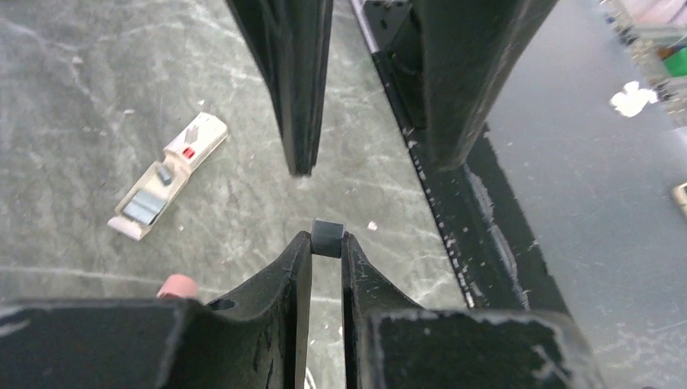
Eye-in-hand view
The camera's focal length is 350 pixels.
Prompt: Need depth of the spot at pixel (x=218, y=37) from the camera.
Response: Approx. 394 mm.

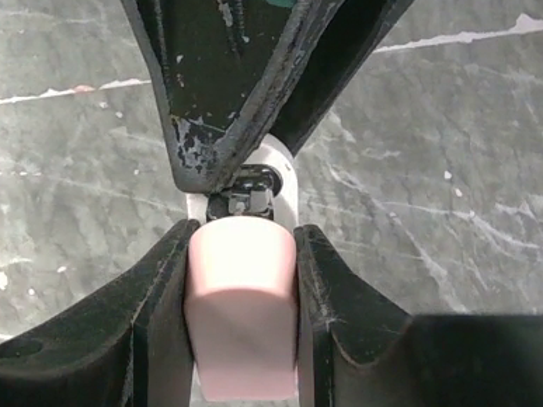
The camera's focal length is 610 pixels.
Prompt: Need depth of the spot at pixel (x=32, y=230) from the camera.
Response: Approx. 294 mm.

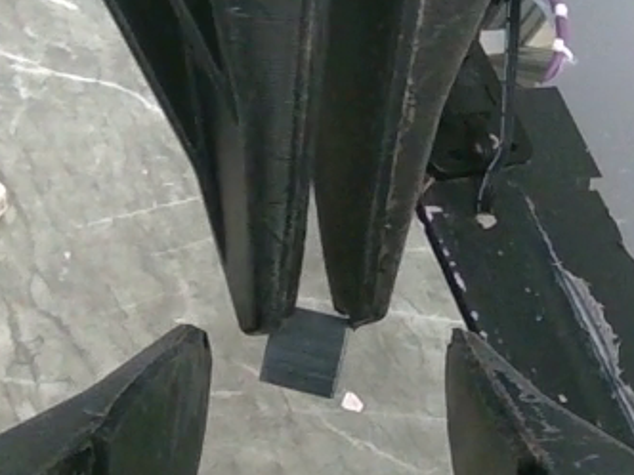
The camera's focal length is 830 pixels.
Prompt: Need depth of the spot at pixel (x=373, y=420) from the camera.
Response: Approx. 370 mm.

